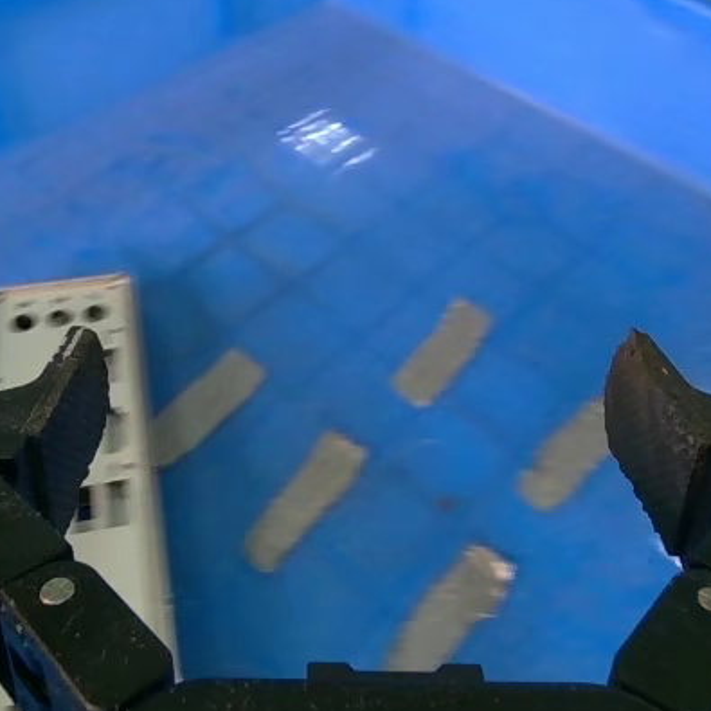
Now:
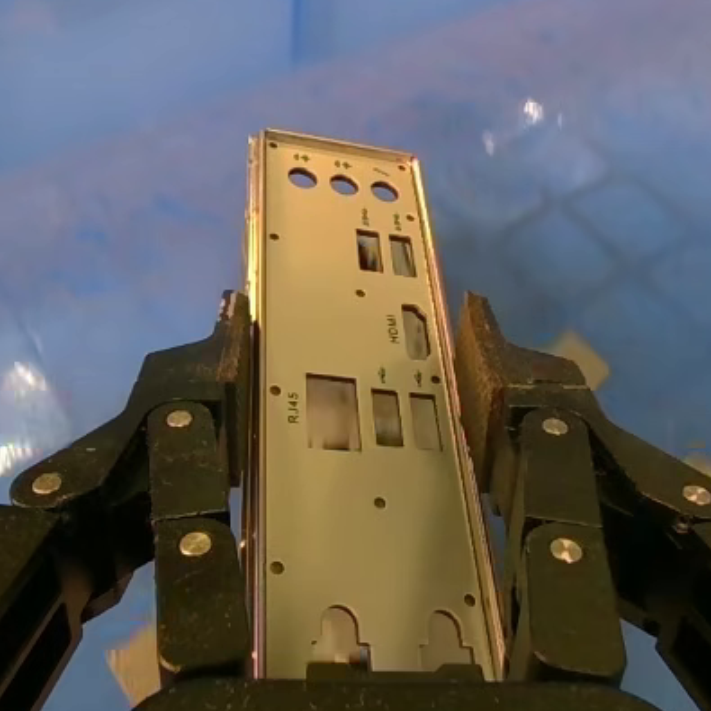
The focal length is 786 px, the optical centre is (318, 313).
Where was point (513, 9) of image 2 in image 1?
[204, 71]
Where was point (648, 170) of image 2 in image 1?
[311, 196]
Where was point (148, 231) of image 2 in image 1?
out of view
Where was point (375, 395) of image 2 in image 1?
hidden
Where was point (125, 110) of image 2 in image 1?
out of view
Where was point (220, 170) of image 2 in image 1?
out of view
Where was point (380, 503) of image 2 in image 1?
hidden
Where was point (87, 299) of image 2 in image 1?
out of view
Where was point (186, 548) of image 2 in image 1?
on the gripper
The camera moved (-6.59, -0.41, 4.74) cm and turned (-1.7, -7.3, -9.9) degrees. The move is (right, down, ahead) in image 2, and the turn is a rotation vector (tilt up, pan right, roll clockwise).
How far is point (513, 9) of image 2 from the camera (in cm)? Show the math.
Same point in image 1: (204, 71)
Lens distortion: small
Corrected for the turn = (204, 71) rotated by (1.7, 7.3, 9.9) degrees = (349, 40)
Disparity in x = 349 - 513 = -164 px
Pixels from centre = 349 - 318 = 31 px
Depth = (focal length · move right - pixels from centre · move ahead) / disparity = (786 · (-6.59) - 31 · 4.74) / (-164) = (-5179.74 - 146.94) / (-164) = -5326.68 / (-164) = 32.5 cm
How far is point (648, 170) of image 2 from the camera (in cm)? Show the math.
Same point in image 1: (311, 196)
Lens distortion: small
Corrected for the turn = (311, 196) rotated by (1.7, 7.3, 9.9) degrees = (434, 180)
Disparity in x = 434 - 648 = -214 px
Pixels from centre = 434 - 318 = 116 px
Depth = (focal length · move right - pixels from centre · move ahead) / disparity = (786 · (-6.59) - 116 · 4.74) / (-214) = (-5179.74 - 549.84) / (-214) = -5729.58 / (-214) = 26.8 cm
